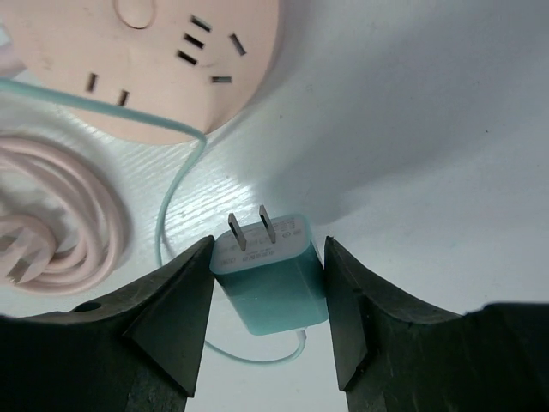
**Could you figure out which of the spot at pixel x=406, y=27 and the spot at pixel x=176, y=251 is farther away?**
The spot at pixel x=176, y=251.

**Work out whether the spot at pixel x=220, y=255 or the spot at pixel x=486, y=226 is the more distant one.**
The spot at pixel x=486, y=226.

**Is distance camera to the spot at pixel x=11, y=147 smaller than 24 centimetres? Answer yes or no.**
Yes.

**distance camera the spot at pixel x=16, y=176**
17.6 centimetres.

